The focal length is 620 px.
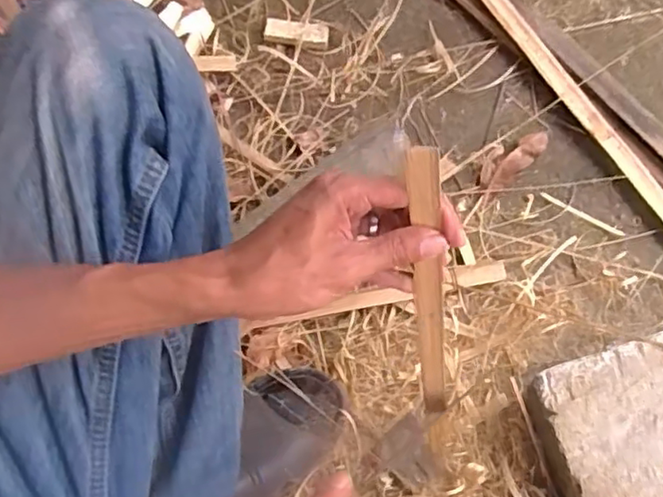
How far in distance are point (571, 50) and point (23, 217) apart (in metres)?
0.595

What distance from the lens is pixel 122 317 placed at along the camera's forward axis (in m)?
0.357

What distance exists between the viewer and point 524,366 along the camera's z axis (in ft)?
2.034

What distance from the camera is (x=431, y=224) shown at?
1.239 feet

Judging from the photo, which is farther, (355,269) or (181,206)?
(181,206)

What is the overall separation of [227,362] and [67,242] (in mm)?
149

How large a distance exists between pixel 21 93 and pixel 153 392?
0.626 feet

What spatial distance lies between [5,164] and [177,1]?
519mm

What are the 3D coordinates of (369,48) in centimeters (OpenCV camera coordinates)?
(5.2, -23.4, 79.2)

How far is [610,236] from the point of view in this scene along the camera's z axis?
661mm

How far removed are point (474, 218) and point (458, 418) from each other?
0.739 feet

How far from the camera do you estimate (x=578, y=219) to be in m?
0.672

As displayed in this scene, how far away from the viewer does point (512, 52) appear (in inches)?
29.74

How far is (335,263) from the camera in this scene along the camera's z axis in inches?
14.10

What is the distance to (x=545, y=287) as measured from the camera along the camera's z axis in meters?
0.647

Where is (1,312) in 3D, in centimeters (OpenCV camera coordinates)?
(-16.3, 3.5, 33.9)

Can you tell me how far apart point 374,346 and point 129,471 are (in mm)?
297

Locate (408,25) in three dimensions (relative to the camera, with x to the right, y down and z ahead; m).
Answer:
(0.099, -0.263, 0.796)

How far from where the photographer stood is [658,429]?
0.490m
